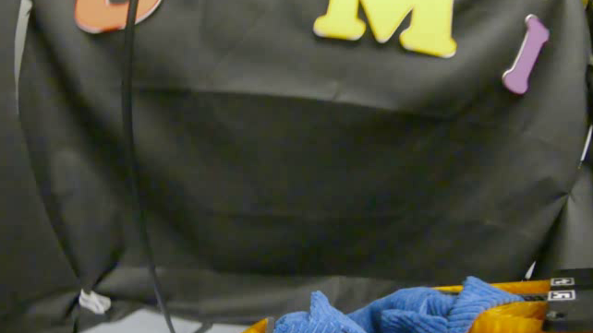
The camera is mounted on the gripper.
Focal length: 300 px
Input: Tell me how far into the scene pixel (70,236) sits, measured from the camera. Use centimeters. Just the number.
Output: 74.7
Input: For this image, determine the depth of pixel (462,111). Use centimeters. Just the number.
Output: 63.7
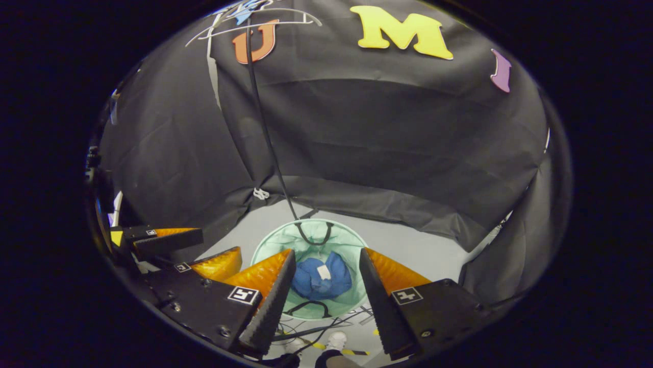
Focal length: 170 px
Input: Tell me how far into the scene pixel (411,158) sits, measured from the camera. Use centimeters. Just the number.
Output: 56.6
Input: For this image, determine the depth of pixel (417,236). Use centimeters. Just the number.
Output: 68.3
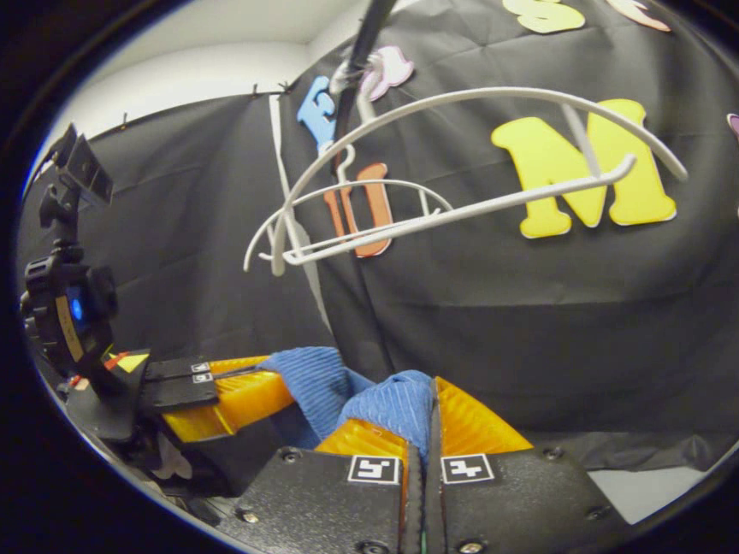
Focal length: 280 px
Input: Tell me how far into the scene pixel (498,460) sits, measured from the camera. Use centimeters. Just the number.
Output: 5.7
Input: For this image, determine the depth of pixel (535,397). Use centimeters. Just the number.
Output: 56.2
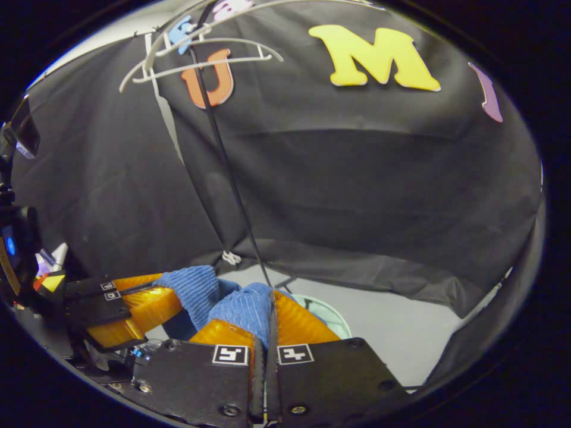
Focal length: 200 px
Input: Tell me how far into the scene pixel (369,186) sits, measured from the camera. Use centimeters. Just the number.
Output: 57.4
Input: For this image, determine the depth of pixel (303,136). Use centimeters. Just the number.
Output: 56.0
